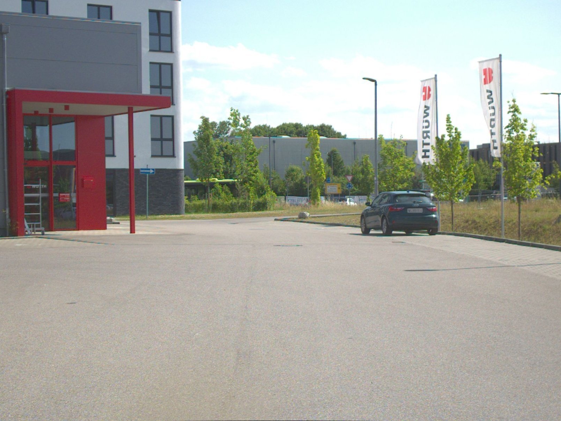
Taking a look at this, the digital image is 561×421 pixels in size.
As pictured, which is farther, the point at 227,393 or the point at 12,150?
the point at 12,150

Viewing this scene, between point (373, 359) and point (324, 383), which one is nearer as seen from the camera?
point (324, 383)

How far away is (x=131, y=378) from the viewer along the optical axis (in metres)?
9.62

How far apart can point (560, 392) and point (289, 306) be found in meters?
6.57

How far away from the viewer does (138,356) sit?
10.7 metres

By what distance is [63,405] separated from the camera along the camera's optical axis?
8364 mm

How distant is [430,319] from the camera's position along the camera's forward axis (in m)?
13.6

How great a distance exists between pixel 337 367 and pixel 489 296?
263 inches

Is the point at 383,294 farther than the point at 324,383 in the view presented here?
Yes

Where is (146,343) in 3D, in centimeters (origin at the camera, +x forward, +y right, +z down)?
(1166, -130, 128)

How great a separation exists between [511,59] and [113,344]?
38116 mm

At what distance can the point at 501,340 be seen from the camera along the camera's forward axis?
11.8 meters

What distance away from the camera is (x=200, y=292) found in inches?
676

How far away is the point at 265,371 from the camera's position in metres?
9.89

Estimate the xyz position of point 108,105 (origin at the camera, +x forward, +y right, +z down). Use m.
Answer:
(38.51, -5.52, -3.35)

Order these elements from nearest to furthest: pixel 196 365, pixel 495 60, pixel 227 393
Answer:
pixel 227 393
pixel 196 365
pixel 495 60

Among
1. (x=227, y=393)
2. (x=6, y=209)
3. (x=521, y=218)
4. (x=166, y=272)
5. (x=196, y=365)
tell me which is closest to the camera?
(x=227, y=393)

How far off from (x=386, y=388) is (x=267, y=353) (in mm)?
2089

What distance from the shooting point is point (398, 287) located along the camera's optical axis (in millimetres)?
17704

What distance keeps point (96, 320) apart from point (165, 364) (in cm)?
359

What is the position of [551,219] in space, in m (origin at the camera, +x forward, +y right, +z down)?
(48.91, 11.00, 0.35)

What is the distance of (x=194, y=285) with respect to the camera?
18417mm

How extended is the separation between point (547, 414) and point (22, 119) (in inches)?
1171
